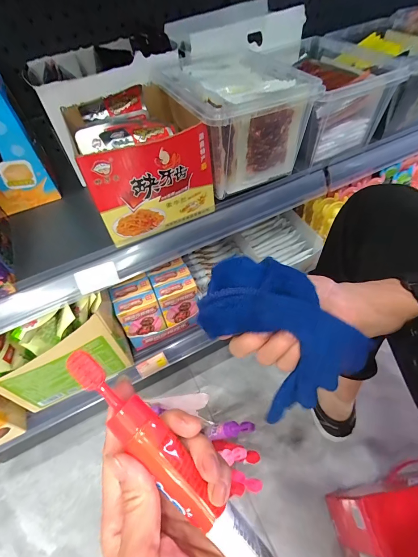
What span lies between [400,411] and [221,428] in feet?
1.194

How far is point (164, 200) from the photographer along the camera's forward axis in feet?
1.173

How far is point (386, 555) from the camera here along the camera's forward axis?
33.0cm

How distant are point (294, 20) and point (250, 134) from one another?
0.273m

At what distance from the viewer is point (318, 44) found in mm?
495

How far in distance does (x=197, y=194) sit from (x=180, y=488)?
0.315 meters

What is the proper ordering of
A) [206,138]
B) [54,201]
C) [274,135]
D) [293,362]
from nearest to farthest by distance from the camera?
[293,362], [206,138], [274,135], [54,201]

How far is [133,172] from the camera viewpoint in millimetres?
313

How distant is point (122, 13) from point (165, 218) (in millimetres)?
328

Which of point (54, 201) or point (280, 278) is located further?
point (54, 201)

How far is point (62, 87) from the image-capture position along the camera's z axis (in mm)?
375

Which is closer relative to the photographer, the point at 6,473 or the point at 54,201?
the point at 54,201

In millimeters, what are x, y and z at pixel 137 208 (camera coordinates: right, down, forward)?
(-88, -86, 352)

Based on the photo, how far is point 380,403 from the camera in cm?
57.9

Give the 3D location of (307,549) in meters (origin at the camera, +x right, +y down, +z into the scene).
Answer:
(0.164, 0.449, 0.476)

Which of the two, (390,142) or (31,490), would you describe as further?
(31,490)

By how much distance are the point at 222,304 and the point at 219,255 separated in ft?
1.253

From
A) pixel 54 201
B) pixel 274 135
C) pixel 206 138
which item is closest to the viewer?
pixel 206 138

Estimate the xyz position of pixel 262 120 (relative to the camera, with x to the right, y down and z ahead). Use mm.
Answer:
(63, -186, 337)

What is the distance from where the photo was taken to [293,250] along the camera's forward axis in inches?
23.32

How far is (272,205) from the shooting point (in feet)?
1.477

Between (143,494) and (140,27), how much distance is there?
1.948ft

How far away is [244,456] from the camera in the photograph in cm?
41.4
